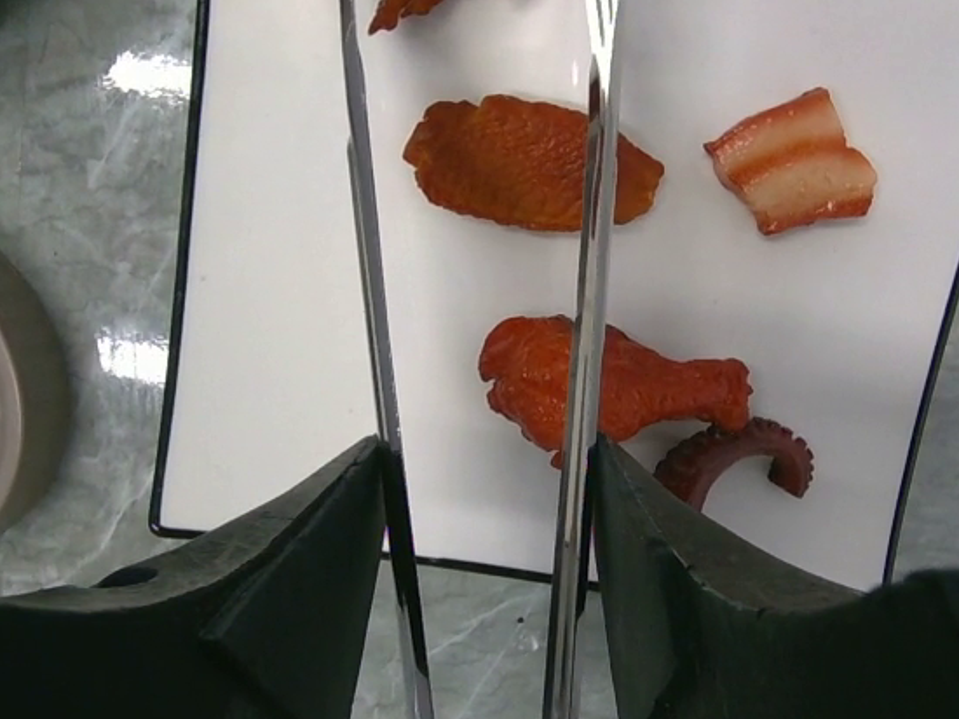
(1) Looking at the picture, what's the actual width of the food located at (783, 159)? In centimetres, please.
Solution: 3.0 cm
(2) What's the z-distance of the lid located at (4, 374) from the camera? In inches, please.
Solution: 7.6 in
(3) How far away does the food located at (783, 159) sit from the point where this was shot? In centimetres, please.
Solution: 17.9 cm
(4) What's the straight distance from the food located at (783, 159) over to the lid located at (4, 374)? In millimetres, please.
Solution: 223 mm
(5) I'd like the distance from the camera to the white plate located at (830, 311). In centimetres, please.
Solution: 19.3 cm
